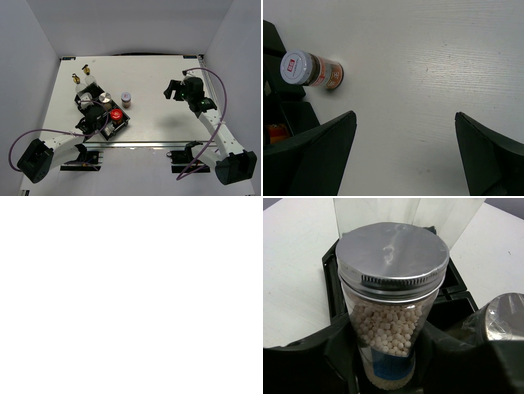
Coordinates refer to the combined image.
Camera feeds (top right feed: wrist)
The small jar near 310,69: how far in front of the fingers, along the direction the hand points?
5.8 in.
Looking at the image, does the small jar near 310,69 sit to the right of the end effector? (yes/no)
No.
